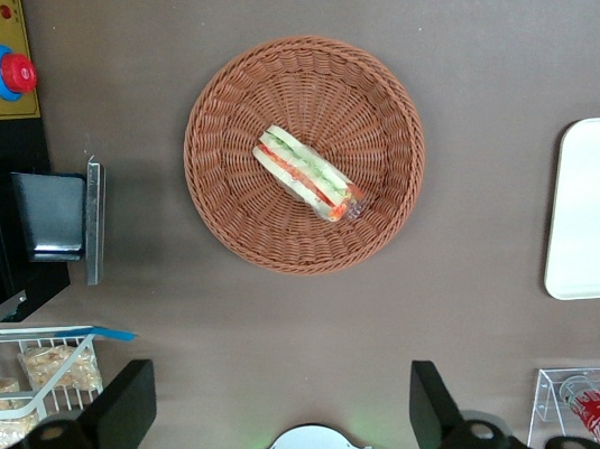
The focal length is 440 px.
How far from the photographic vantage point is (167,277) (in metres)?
0.647

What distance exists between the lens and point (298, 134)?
55.8 cm

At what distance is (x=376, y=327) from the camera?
66.5 cm

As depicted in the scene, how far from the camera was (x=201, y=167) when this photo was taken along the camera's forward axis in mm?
548

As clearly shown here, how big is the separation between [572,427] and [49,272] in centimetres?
84.7

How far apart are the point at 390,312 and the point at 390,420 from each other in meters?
0.206

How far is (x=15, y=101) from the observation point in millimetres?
508

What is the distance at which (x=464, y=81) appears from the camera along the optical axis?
54.7 cm

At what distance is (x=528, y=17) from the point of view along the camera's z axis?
52.1 centimetres

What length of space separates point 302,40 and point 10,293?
437 mm

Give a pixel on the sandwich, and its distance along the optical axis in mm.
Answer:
(306, 172), 494 mm

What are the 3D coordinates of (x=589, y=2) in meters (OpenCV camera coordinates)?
(0.352, -0.270, 0.514)

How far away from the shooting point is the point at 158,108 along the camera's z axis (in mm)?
570

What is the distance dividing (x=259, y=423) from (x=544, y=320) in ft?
1.607

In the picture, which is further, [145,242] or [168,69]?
[145,242]

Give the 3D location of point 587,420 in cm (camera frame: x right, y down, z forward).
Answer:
(44.4, 30.4, 64.7)

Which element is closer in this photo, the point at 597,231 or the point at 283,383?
the point at 597,231
